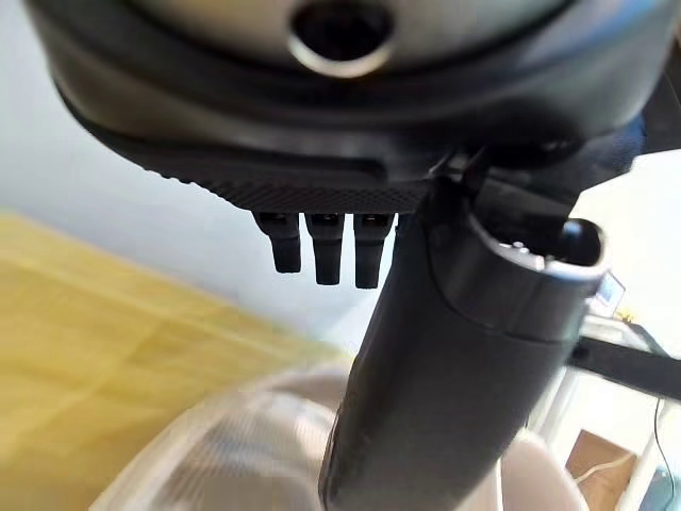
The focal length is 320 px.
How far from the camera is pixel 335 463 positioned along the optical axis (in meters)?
0.10

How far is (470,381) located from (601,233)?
1.45 inches

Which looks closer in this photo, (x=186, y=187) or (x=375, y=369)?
(x=375, y=369)

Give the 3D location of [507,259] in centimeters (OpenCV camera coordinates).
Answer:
(2.3, -0.1, 5.0)

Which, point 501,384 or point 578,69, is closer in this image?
point 578,69

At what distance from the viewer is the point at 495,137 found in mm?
50

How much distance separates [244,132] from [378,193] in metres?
0.03

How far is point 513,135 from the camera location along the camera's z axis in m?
0.05

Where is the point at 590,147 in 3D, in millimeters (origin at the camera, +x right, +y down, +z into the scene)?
(36, -19, 50)

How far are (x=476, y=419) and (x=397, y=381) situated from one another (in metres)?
0.02

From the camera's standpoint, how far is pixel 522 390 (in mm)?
63

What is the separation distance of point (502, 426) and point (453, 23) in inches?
2.85

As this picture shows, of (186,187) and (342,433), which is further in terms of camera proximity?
(186,187)

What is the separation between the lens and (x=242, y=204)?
0.08 meters

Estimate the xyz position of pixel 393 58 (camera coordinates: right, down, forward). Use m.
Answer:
(0.005, -0.027, 0.042)

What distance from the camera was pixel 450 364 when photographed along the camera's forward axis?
0.203 feet

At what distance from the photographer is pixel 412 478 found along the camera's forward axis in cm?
8.5

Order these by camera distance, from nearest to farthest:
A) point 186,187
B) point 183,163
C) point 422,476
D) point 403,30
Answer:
point 403,30, point 183,163, point 422,476, point 186,187

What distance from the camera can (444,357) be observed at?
0.202ft

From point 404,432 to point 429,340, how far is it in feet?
0.10

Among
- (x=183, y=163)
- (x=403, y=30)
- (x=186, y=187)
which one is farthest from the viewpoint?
(x=186, y=187)

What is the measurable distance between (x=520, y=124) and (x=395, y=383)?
0.176 feet

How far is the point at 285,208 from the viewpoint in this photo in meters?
0.08
